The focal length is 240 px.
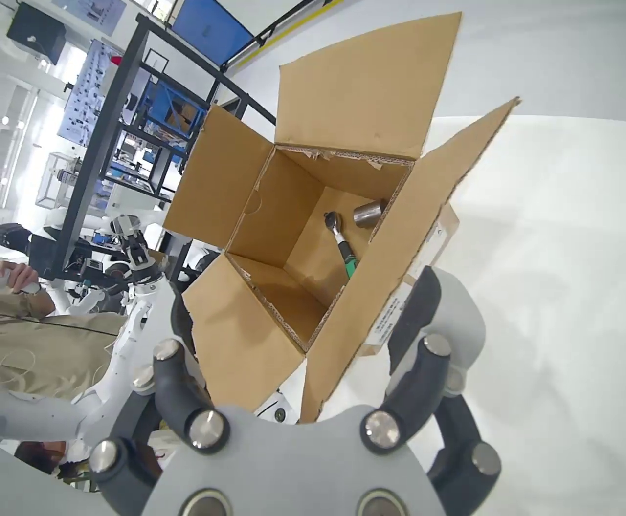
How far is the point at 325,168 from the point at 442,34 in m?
0.24

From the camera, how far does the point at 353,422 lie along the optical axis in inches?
2.45

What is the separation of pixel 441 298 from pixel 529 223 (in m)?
0.30

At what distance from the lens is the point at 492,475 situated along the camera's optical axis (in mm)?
61

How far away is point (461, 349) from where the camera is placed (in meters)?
0.07

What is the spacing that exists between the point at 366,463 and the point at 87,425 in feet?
2.36

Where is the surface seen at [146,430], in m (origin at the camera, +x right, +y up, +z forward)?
(-0.048, -0.051, 0.075)

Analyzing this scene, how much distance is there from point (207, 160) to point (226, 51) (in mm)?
4280

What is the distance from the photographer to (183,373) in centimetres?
7.5

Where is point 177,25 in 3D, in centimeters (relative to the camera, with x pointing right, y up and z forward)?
(-171.5, 342.4, 302.2)

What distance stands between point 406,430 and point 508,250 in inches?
12.49

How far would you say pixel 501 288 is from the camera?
0.28 metres

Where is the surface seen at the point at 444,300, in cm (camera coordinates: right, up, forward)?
(4.9, -1.2, 7.9)

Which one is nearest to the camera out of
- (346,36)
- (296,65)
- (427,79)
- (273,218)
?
(427,79)

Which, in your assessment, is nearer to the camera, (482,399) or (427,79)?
(427,79)

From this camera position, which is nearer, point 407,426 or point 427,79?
point 407,426

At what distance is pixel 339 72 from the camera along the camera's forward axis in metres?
0.28

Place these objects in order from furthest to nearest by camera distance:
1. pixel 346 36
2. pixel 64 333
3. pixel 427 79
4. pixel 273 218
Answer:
pixel 346 36 > pixel 64 333 > pixel 273 218 > pixel 427 79

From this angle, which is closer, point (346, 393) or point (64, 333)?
point (346, 393)

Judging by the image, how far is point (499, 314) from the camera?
0.27m

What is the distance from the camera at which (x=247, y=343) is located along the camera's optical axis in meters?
0.32

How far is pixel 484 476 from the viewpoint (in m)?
0.06

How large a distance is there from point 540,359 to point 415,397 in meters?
0.29
